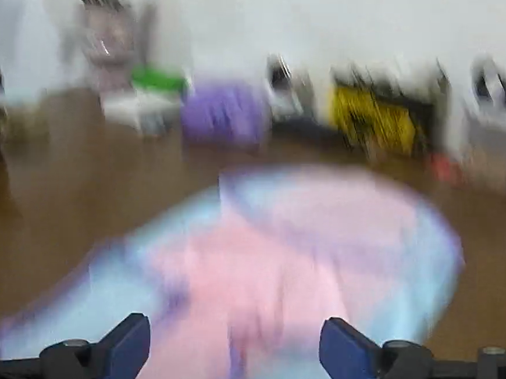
<question>How wide is the purple pack from the gripper's point of view? I need it in cm.</question>
<answer>14.7 centimetres</answer>
<question>Depth to the purple pack, please. I need it in cm.</question>
<answer>70.5 centimetres</answer>
<question>Using depth, how far is the purple pack @ (221, 111) from the vase @ (107, 42)? I need it in cm.</question>
<answer>47.5 centimetres</answer>
